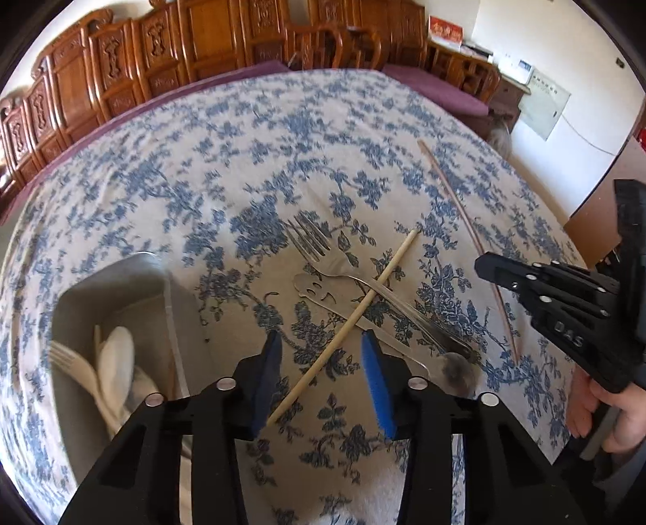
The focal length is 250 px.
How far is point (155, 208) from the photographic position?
216 millimetres

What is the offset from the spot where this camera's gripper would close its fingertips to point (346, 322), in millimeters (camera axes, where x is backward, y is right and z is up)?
(-41, 17, 1)

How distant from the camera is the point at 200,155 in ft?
0.859

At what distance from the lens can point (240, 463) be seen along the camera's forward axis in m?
0.118

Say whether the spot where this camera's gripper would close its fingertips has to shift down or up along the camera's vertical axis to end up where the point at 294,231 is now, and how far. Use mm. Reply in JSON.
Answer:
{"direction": "up", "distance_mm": 72}

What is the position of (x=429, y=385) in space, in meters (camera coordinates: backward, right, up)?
(-0.074, 0.037, -0.038)

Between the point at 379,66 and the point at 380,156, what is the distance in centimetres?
58.3

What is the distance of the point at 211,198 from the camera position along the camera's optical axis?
223 mm

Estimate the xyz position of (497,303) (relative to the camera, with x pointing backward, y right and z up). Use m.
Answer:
(-0.185, 0.160, -0.026)

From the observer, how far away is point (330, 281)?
0.187m

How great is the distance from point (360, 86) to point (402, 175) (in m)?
0.325

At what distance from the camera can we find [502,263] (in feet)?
0.478

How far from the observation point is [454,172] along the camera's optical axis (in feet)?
0.894

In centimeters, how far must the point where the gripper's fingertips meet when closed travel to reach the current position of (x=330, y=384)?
4.2

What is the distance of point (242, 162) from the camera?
0.823 feet

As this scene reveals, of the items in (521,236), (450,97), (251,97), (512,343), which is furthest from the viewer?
(450,97)

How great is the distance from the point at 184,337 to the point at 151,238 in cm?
13.9

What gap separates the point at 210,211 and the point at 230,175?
0.053m

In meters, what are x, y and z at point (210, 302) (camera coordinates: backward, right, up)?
(-0.173, -0.084, -0.021)

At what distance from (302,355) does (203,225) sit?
0.147m

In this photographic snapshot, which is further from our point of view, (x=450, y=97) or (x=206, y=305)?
(x=450, y=97)

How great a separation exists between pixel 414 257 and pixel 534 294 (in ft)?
0.356

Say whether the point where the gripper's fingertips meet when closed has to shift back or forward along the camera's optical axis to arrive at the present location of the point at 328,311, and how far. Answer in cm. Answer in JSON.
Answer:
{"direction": "forward", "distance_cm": 4.5}

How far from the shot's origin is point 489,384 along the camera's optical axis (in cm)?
15.1

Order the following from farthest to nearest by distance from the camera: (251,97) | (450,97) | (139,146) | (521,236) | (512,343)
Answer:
1. (450,97)
2. (251,97)
3. (139,146)
4. (521,236)
5. (512,343)

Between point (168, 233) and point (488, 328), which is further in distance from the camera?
point (168, 233)

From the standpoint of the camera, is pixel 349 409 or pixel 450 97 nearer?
pixel 349 409
